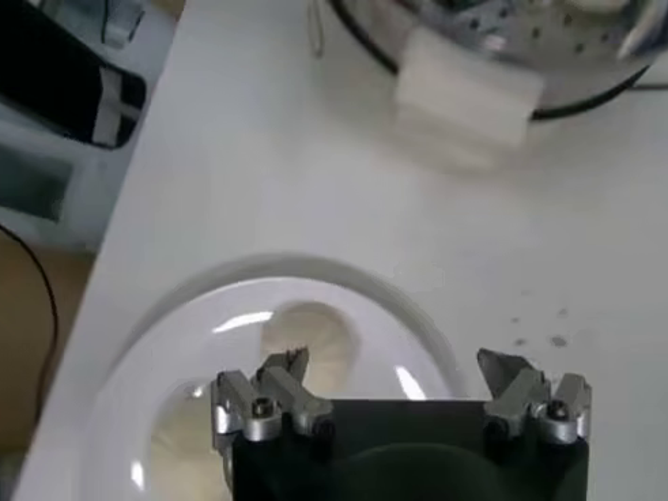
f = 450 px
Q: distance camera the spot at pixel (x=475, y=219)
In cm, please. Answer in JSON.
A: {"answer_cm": 44.3}
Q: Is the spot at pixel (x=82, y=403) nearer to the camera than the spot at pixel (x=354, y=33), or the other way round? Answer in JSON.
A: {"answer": "spot at pixel (x=354, y=33)"}
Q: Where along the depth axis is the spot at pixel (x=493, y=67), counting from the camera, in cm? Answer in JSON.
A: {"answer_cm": 24.4}
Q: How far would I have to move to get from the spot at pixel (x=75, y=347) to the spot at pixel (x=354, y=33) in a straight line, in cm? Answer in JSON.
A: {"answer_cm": 35.2}
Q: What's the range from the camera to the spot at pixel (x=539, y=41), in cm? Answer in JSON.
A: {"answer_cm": 31.6}
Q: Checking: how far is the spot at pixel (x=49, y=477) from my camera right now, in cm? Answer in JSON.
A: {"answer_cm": 39.3}
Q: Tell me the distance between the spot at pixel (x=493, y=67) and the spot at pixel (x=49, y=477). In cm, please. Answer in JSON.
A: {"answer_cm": 46.4}
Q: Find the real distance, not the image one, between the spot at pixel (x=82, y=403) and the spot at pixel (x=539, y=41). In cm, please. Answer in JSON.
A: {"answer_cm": 47.6}
